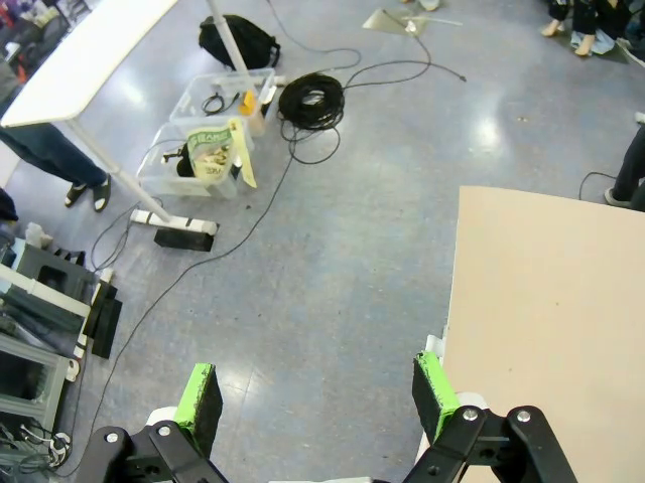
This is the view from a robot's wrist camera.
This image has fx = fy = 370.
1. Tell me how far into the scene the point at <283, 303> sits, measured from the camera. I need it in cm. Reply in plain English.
In this image, the depth of the point at <283, 303> is roughly 139 cm.
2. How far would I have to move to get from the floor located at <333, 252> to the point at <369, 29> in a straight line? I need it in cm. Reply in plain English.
As the crow flies, the floor located at <333, 252> to the point at <369, 29> is 152 cm.
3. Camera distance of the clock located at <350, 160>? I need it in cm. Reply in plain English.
The camera can't see the clock from here.
